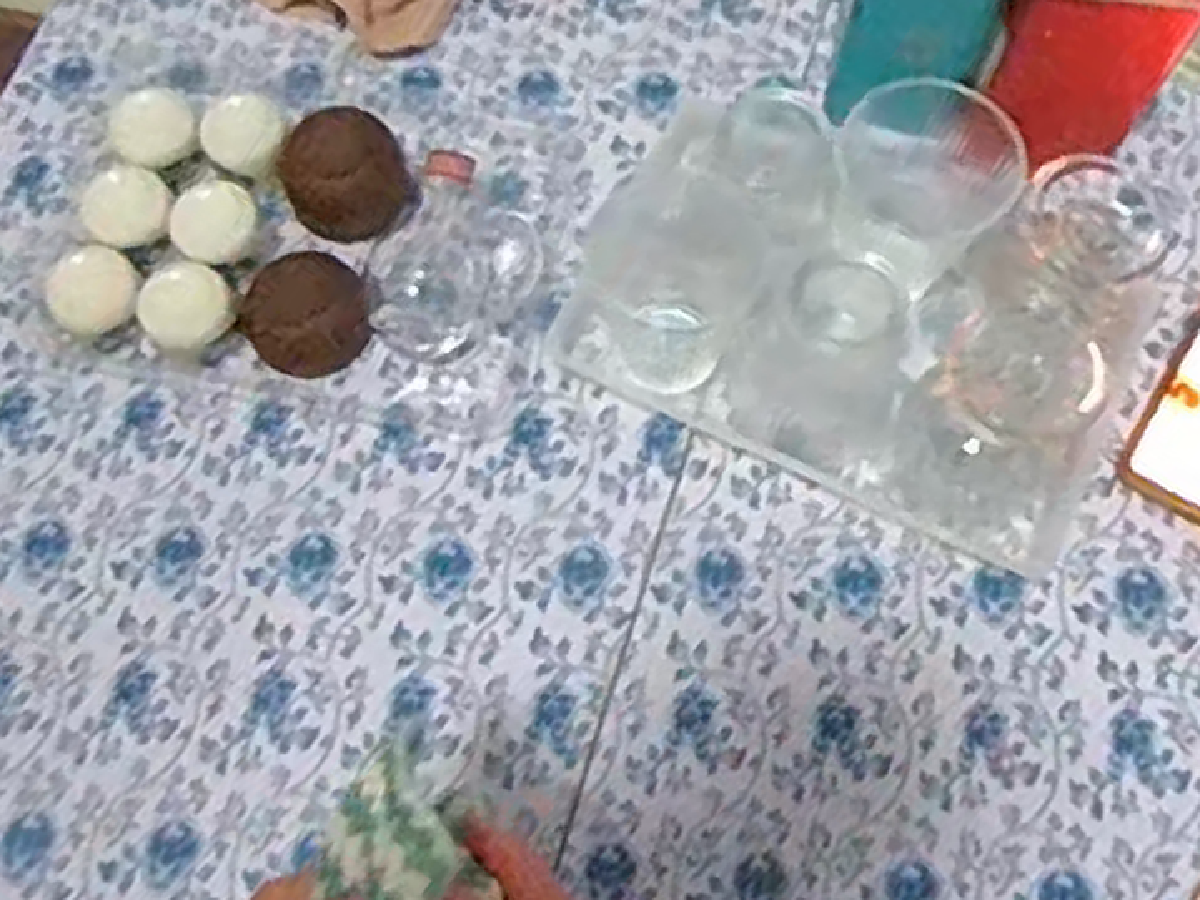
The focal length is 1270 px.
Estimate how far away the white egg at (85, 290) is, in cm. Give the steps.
Opposite edges: (42, 290), (138, 290)
Actual span ≈ 4.4 cm
Span in the image = 138 − 42 = 96 px
Distance from the camera = focal length × actual span ÷ span in the image = 1270 × 4.4 ÷ 96 = 58.2 cm
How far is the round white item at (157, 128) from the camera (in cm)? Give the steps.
Opposite edges: (106, 130), (197, 130)
Actual span ≈ 4.4 cm
Span in the image = 197 − 106 = 91 px
Distance from the camera = focal length × actual span ÷ span in the image = 1270 × 4.4 ÷ 91 = 61.4 cm
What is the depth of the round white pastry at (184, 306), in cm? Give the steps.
Opposite edges: (135, 306), (234, 306)
Actual span ≈ 4.5 cm
Span in the image = 234 − 135 = 99 px
Distance from the camera = focal length × actual span ÷ span in the image = 1270 × 4.5 ÷ 99 = 57.7 cm
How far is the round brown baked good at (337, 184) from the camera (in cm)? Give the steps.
Opposite edges: (275, 175), (412, 175)
Actual span ≈ 6.6 cm
Span in the image = 412 − 275 = 137 px
Distance from the camera = focal length × actual span ÷ span in the image = 1270 × 6.6 ÷ 137 = 61.2 cm
